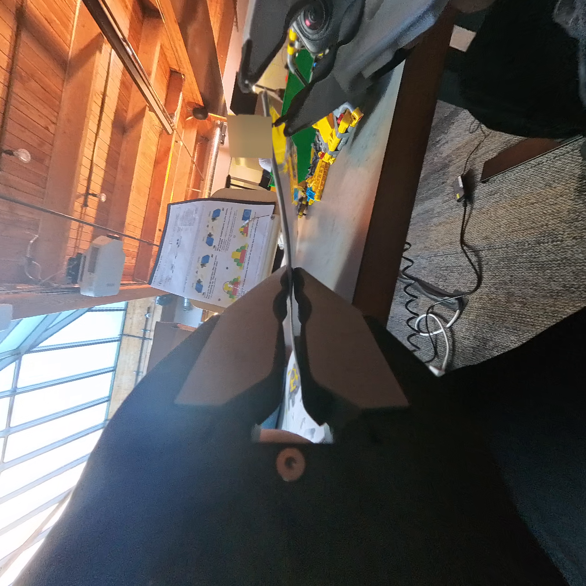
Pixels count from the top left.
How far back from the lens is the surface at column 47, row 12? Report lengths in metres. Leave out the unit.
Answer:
2.584
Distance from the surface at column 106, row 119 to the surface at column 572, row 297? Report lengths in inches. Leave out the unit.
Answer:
211.3
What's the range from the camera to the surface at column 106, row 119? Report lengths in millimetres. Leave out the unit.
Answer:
3713
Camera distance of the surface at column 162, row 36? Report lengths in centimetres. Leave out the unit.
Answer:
453.3
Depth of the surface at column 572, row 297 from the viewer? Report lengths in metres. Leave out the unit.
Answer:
0.602
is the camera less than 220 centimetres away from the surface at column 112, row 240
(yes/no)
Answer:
no
